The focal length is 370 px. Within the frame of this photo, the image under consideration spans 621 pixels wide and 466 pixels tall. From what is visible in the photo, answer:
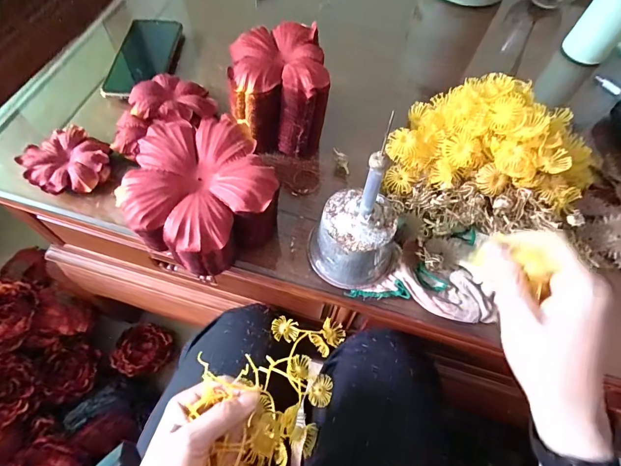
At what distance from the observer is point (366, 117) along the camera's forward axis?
83.9 centimetres

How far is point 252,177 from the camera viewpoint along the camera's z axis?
0.325 metres

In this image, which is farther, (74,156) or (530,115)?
(74,156)

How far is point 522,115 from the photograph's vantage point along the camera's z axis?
34.8 cm

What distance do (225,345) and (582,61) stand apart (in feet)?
2.227

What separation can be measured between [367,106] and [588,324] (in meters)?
0.700

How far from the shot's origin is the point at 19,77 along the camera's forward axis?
84.4 cm

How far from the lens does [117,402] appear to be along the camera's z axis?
0.697m

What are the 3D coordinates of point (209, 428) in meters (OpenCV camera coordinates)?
(-0.078, 0.150, 0.281)

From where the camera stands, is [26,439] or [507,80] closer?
[507,80]

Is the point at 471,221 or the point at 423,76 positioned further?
the point at 423,76

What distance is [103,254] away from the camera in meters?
0.554

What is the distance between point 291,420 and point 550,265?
292mm

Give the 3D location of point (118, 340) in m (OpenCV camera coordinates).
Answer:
(-0.406, 0.228, 0.774)

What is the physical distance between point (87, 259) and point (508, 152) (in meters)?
0.602

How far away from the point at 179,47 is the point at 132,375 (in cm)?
61.2

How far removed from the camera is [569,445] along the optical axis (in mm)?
225

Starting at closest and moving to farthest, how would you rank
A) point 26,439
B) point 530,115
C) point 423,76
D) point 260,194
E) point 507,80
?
point 260,194, point 530,115, point 507,80, point 26,439, point 423,76

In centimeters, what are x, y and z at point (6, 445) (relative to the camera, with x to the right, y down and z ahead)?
(-51.8, 36.2, 62.4)

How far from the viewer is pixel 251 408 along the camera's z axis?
0.301 m

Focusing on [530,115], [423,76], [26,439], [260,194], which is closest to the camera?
[260,194]

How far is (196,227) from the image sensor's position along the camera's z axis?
30.8 centimetres

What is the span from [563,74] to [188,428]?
2.395ft
